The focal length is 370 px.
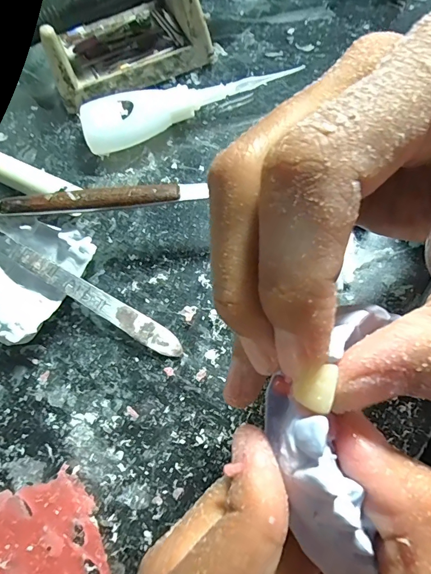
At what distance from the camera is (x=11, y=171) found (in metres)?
0.21

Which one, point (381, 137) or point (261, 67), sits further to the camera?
point (261, 67)

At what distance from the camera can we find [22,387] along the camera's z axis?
178 millimetres

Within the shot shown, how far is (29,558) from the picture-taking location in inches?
5.76

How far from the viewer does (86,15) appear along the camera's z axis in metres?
0.22

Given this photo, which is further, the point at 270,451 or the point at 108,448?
the point at 108,448

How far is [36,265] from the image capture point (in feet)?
0.59

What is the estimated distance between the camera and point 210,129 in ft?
0.76

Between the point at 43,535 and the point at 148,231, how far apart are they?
146 mm

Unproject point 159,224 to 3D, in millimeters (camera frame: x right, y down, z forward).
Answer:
(-30, -34, 207)

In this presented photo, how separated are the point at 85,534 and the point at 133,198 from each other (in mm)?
145

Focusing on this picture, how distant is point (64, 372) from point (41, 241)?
0.217ft

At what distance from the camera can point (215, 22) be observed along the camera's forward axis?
0.872 feet

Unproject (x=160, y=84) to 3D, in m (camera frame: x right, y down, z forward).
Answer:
(-0.035, -0.130, 0.248)

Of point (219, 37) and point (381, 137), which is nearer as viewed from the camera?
point (381, 137)

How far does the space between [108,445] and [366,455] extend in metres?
0.12

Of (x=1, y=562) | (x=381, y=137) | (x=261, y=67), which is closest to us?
(x=381, y=137)

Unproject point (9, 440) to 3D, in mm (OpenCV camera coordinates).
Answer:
(-93, 70, 169)

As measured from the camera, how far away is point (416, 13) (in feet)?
0.84

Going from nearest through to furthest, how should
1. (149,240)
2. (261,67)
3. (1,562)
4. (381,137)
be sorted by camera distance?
(381,137) < (1,562) < (149,240) < (261,67)

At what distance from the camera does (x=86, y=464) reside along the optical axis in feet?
0.53

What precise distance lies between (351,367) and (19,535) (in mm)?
157

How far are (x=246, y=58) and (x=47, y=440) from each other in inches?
9.98
